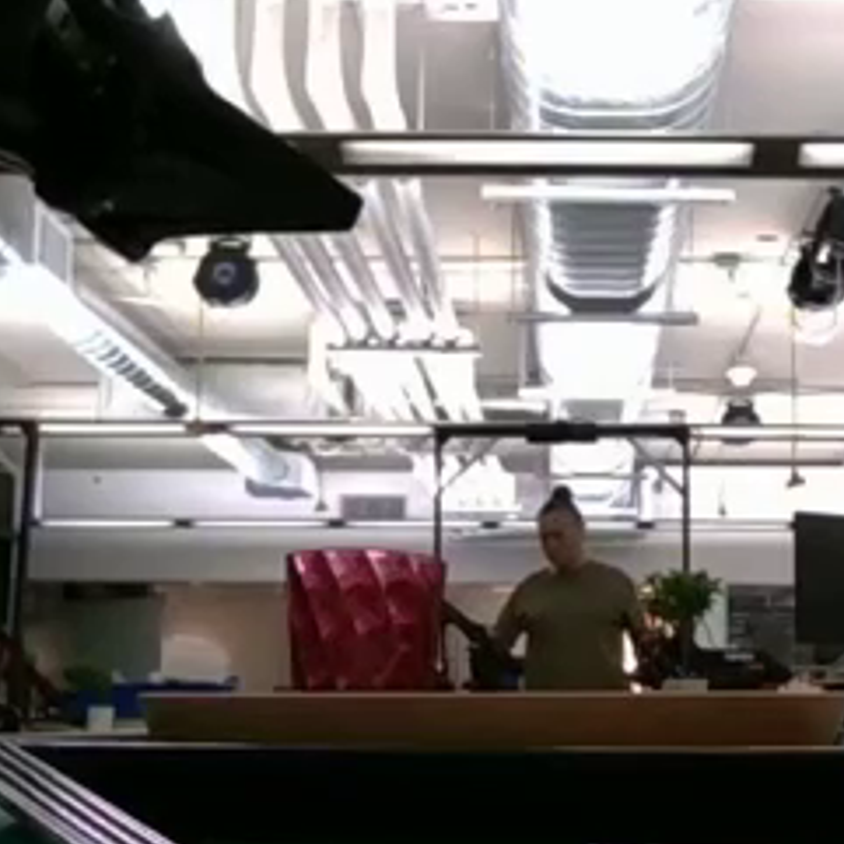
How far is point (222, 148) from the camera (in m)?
0.365
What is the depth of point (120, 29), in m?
0.339
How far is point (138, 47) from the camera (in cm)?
34.0
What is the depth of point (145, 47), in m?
0.339
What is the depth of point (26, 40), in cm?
28.1
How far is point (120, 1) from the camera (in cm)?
38.7
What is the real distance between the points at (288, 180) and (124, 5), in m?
0.092
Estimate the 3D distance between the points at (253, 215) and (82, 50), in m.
0.068
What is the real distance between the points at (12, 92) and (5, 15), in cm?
1.8
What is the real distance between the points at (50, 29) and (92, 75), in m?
0.052
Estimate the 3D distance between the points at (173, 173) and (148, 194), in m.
0.011
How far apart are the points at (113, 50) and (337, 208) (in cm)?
7.8
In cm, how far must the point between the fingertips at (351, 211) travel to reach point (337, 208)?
0.7
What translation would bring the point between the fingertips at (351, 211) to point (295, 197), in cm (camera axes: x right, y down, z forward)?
-1.6, -0.1, -1.2
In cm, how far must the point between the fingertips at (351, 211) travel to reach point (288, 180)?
2.3
